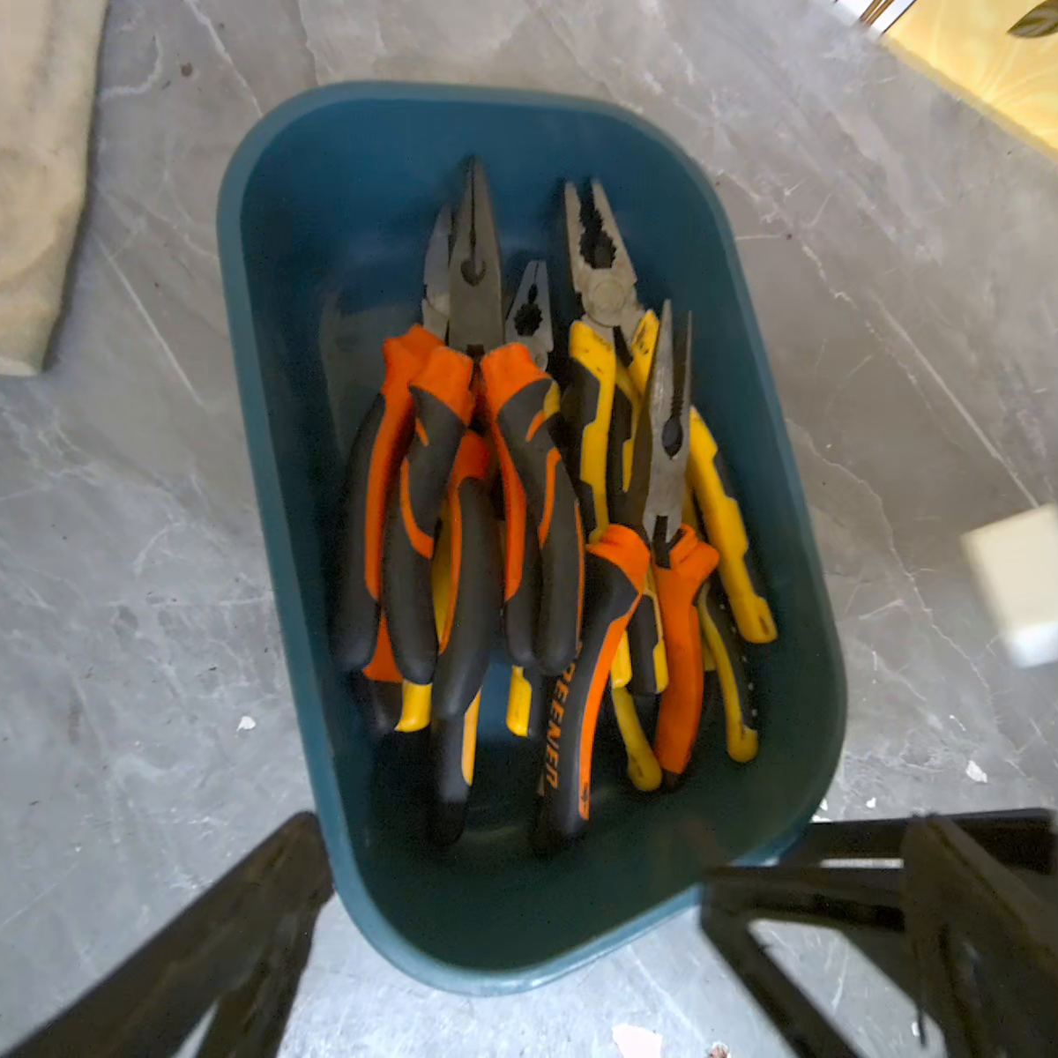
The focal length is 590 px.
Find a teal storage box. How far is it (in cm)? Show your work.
Pixel: (476, 916)
Edges: (271, 570), (793, 460)
Span in pixels = √((793 − 271)² + (570 − 460)²) = 533 px
Actual span ≈ 15.5 cm
Distance from the camera = focal length × actual span ÷ span in pixels = 590 × 15.5 ÷ 533 = 17.2 cm
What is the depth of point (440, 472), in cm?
17.8
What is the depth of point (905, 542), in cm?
31.3
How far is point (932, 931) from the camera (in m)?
0.089
